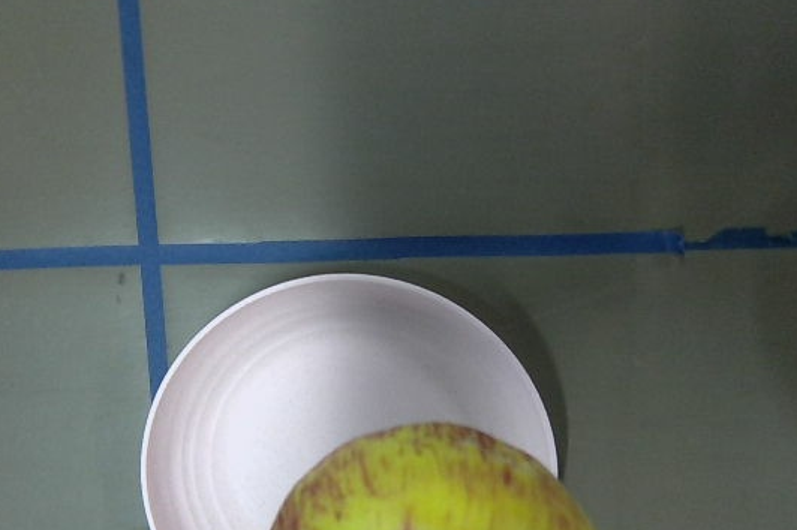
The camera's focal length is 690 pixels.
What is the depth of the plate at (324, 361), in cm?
33.4
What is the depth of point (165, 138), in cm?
33.4
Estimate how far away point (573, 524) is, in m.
0.128
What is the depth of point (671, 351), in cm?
34.1
